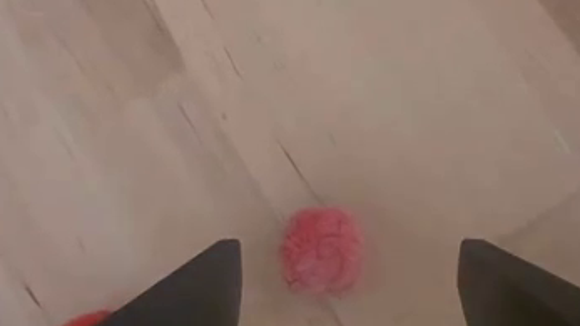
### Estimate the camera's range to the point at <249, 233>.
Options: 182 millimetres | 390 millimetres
182 millimetres

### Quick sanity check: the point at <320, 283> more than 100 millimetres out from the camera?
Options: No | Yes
Yes

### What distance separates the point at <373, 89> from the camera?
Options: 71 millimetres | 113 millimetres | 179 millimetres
179 millimetres

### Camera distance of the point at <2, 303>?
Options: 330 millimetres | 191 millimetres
191 millimetres

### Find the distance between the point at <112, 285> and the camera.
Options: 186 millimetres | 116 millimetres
186 millimetres

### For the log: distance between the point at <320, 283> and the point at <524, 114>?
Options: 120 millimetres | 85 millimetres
85 millimetres

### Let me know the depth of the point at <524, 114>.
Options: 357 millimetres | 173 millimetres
173 millimetres

